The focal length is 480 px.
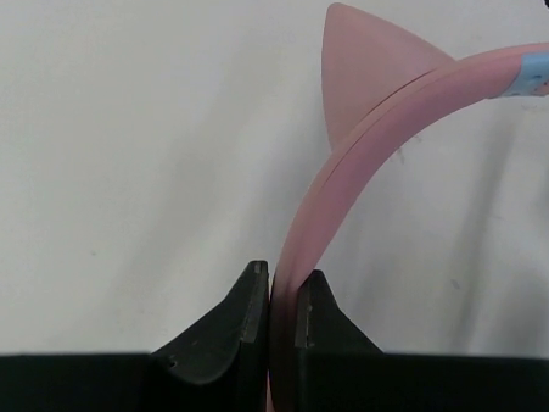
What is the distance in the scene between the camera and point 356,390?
0.035 meters

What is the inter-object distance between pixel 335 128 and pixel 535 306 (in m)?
0.182

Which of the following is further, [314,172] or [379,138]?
[314,172]

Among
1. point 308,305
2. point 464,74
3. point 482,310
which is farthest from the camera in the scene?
point 482,310

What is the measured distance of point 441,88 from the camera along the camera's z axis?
132 mm

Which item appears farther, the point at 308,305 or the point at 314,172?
the point at 314,172

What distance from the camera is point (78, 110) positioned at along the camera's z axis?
0.293 metres

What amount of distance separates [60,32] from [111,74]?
0.143 ft

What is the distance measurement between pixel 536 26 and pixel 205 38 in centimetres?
20.7

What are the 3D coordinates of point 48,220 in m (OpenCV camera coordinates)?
(-0.128, 0.008, 0.280)

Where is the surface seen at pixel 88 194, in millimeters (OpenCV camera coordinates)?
(-106, -6, 282)

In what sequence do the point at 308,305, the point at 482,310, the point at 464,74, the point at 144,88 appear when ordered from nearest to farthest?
the point at 308,305
the point at 464,74
the point at 482,310
the point at 144,88

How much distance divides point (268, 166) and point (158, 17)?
4.63 inches

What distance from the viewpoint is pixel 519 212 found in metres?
0.268

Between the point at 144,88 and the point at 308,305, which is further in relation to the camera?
the point at 144,88

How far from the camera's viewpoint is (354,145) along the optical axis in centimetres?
12.8

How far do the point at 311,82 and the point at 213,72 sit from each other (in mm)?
59

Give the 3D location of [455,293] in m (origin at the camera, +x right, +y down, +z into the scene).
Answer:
(0.102, 0.049, 0.260)

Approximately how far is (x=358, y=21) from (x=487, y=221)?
0.162 m

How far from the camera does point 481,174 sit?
0.274 m

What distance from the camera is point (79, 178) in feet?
0.932

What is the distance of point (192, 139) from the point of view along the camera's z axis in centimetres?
28.6

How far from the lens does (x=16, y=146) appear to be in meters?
0.290
